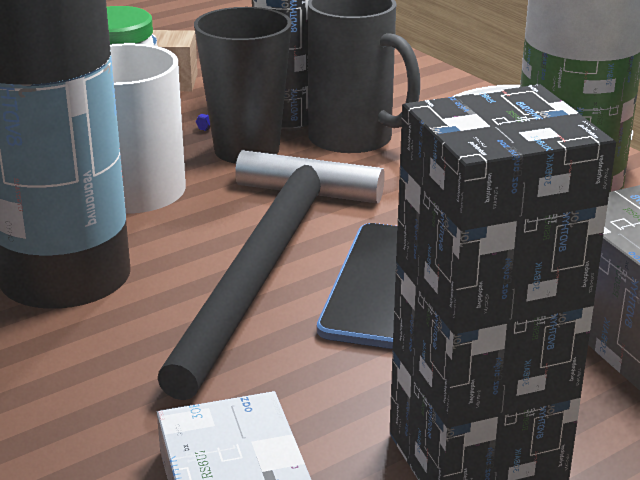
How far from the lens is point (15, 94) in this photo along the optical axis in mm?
689

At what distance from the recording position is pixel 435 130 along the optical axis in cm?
52.8

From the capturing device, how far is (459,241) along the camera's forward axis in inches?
20.38

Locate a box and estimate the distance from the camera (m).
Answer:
(495, 282), 0.535 m

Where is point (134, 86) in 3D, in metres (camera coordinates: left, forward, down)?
(0.129, 0.826, -0.107)

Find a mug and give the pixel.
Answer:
(355,74)

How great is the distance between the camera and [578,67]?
73.6 centimetres

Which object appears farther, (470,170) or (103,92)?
(103,92)

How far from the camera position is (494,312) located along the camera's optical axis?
544mm

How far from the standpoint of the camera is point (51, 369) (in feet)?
2.316

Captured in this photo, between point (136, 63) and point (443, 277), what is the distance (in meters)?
0.432

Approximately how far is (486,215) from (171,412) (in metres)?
0.213

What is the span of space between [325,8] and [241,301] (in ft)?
1.070

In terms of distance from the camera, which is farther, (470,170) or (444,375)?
(444,375)

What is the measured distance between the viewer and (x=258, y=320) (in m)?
0.752

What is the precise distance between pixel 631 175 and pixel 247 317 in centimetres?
35.3

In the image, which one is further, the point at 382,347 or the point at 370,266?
the point at 370,266

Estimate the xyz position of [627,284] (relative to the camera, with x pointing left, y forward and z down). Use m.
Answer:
(-0.176, 0.677, 0.025)

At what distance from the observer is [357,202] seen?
0.889 m
